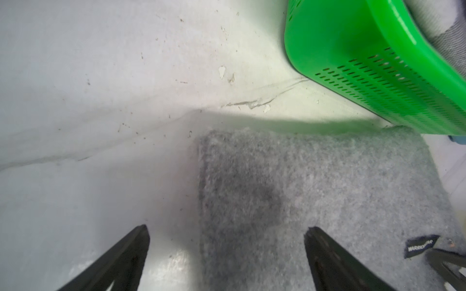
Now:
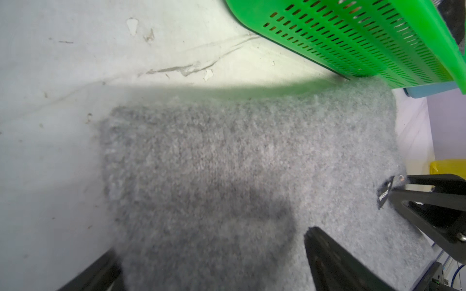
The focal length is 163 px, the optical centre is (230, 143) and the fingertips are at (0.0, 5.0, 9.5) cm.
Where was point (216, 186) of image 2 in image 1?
[268, 198]
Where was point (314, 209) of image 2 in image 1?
[340, 236]
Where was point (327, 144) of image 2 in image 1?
[357, 183]
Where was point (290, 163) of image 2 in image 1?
[325, 192]
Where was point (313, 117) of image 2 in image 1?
[349, 158]
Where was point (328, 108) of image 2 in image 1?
[363, 152]
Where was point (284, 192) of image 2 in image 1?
[316, 215]
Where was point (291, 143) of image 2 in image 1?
[328, 176]
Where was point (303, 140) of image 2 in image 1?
[337, 175]
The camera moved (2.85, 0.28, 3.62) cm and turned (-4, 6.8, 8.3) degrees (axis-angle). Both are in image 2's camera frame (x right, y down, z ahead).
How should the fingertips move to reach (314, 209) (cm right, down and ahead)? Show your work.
Same point in image 1: (340, 236)
Lens distortion: small, but non-square pixels can throw off triangulation
Depth by eye: about 11.3 cm
Right of the camera: about 5.8 cm
Down from the camera: about 4.3 cm
Offset = (right, down, depth) - fingertips = (5.8, 4.3, 11.3) - (0.0, 5.0, 9.5) = (5.8, -0.7, 1.8) cm
Between the fingers? no
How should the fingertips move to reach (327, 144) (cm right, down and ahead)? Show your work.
Same point in image 1: (357, 183)
Lens distortion: small
Corrected for the turn = (357, 183) rotated by (4, -6.8, -8.3) degrees = (331, 153)
Parallax in y = 153 - 144 = 9 px, too small to triangulate
Depth by eye: about 12.1 cm
Right of the camera = (x - centre x) * depth / focal length = (327 - 230) * 12.1 / 163 = 7.2 cm
Down from the camera = (y - centre y) * depth / focal length = (144 - 143) * 12.1 / 163 = 0.1 cm
Offset = (right, down, depth) - fingertips = (7.2, 0.1, 12.1) - (0.0, 5.0, 9.5) = (7.2, -4.9, 2.6) cm
Between the fingers? no
